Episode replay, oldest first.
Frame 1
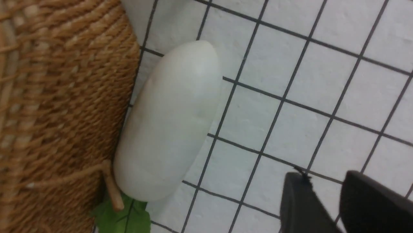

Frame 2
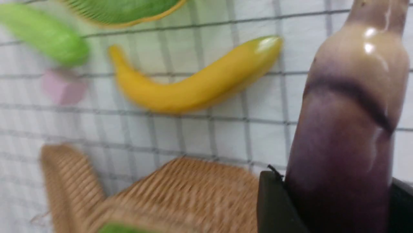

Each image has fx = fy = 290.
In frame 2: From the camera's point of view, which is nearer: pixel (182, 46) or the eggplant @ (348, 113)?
eggplant @ (348, 113)
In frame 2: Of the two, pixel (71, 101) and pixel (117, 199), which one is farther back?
pixel (71, 101)
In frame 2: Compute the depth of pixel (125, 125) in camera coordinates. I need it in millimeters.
360
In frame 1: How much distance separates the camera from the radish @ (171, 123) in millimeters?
194
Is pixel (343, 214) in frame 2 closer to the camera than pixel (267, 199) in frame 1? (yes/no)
yes
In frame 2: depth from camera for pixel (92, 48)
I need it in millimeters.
339
